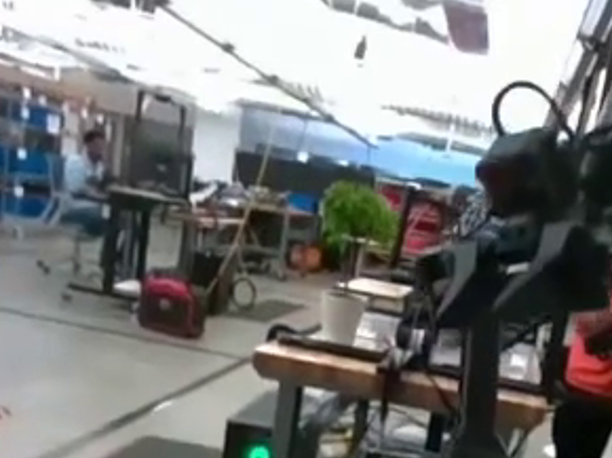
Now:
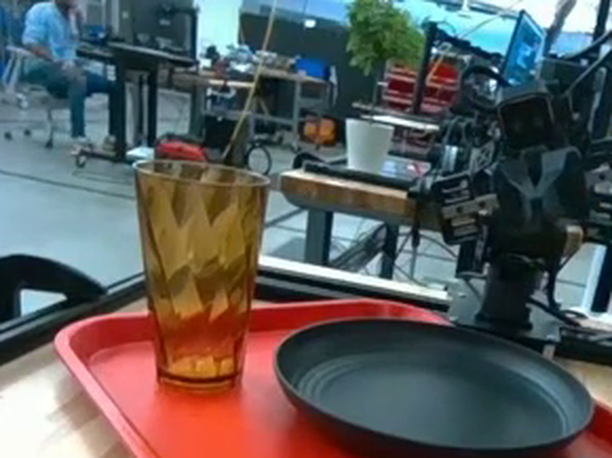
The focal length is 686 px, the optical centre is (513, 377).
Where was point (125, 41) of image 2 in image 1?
[122, 183]
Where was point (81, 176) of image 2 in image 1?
[67, 310]
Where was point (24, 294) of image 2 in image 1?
out of view
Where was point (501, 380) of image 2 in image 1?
out of view
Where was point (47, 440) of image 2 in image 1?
out of view
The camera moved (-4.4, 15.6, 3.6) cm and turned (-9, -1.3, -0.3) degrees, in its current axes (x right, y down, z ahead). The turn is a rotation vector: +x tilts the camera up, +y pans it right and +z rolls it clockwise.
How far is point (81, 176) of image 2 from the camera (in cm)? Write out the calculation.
Match in image 1: (67, 310)
Lens distortion: small
Without the rotation = (67, 310) rotated by (9, 1.3, 0.3) degrees = (77, 198)
Parallax in y = 198 - 176 = 22 px
Pixels from centre = 198 - 377 = -179 px
Depth = (focal length * move down - pixels from centre * move ahead) / parallax = (686 * 15.6 - (-179) * 3.6) / 22 = (10701.6 - (-644.4)) / 22 = 11346 / 22 = 515.7 cm
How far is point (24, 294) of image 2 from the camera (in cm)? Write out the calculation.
Match in image 1: out of view, so can't triangulate
Estimated depth ~ 60.6 cm
